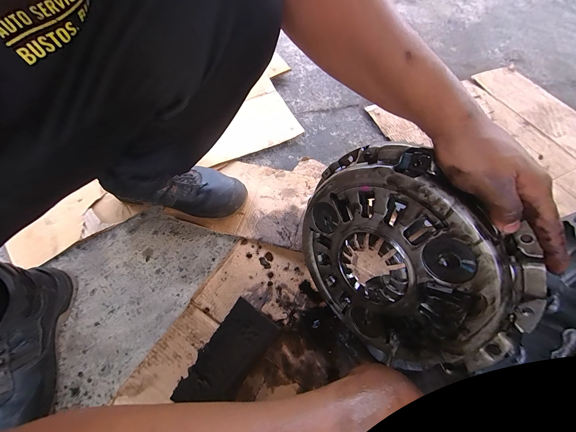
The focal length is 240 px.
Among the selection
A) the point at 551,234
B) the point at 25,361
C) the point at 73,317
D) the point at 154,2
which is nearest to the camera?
the point at 154,2

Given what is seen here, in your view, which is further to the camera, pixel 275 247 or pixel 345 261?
pixel 275 247

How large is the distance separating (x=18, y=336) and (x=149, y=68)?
415mm

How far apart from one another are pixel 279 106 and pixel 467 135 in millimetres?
598

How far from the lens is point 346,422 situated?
0.528 ft

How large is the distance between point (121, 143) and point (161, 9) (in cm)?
18.0

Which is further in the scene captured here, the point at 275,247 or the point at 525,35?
the point at 525,35

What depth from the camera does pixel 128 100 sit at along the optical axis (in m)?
0.23

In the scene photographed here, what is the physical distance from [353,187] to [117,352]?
475 mm

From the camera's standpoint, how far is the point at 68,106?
0.21m

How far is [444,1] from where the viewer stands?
4.046 ft

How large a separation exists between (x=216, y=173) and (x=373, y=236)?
0.38m

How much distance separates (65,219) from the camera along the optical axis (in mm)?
527

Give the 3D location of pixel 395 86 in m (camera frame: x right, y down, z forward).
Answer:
(0.102, -0.123, 0.232)

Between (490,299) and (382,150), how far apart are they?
18.8cm

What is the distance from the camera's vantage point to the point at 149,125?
27.3cm

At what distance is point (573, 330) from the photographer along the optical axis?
15.09 inches

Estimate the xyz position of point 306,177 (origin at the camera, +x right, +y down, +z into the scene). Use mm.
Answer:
(44, -91, 582)

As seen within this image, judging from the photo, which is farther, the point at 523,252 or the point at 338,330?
the point at 338,330

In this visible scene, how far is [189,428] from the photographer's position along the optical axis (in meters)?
0.15

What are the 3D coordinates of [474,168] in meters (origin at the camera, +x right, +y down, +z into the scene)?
(0.161, -0.041, 0.210)

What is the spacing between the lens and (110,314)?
0.45m

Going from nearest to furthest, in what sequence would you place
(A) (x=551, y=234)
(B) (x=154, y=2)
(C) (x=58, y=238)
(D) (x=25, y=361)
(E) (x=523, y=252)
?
(B) (x=154, y=2), (A) (x=551, y=234), (E) (x=523, y=252), (D) (x=25, y=361), (C) (x=58, y=238)
